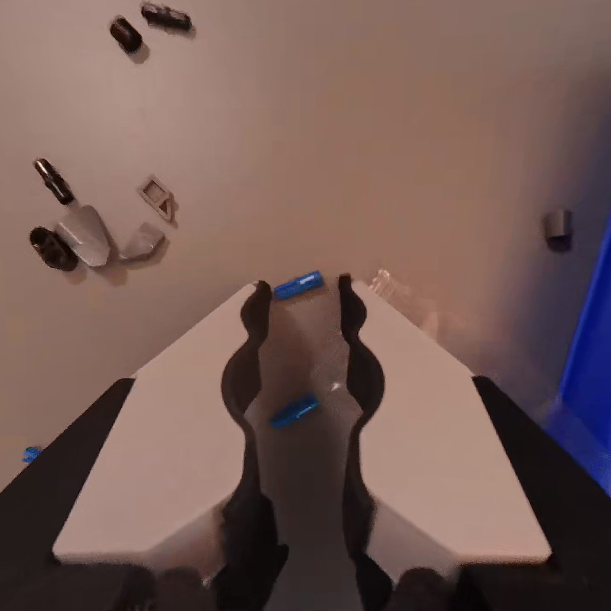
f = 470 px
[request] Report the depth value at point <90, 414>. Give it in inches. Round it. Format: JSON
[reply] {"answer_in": 3}
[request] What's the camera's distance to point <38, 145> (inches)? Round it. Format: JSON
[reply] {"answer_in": 6}
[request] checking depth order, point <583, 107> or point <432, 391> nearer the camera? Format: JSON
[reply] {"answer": "point <432, 391>"}
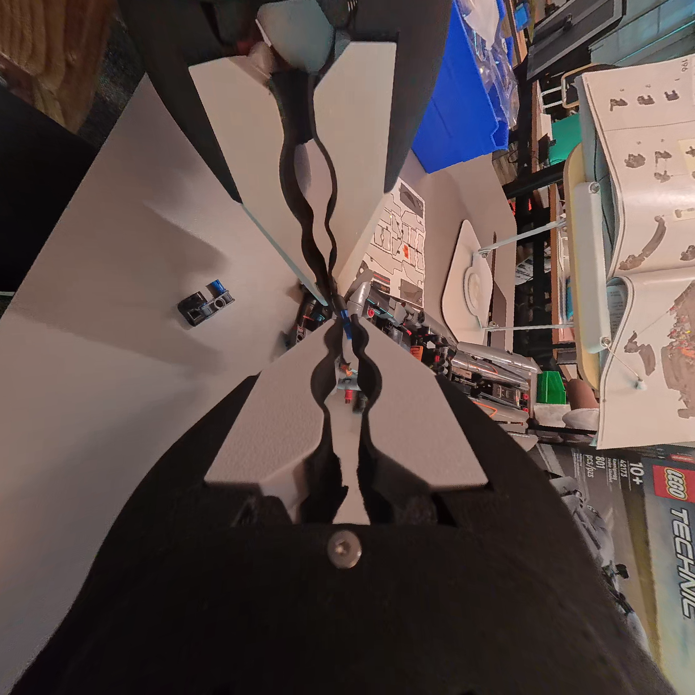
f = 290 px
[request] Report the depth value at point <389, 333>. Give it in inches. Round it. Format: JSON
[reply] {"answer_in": 10}
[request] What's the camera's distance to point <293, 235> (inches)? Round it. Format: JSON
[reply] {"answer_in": 5}
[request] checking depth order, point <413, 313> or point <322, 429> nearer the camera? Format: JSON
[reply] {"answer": "point <322, 429>"}
